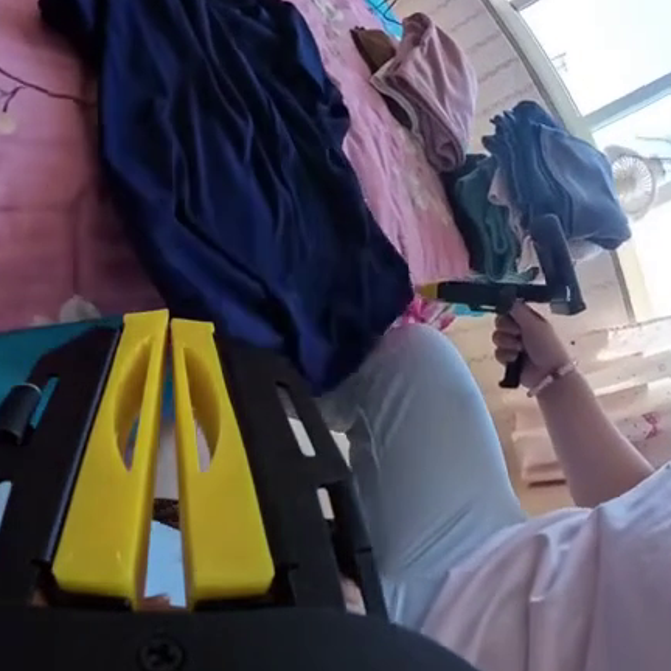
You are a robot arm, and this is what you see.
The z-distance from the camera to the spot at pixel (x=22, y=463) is six centimetres.
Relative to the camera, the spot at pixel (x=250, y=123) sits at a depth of thirty-eight centimetres.
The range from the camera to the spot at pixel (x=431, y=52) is eighty-three centimetres.
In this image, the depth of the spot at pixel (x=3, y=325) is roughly nineteen centimetres.
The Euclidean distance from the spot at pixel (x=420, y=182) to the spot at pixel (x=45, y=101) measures sixty-seven centimetres.
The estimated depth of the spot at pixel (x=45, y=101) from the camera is twenty-two centimetres.
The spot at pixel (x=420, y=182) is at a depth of seventy-eight centimetres.
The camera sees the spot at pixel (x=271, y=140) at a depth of forty centimetres.
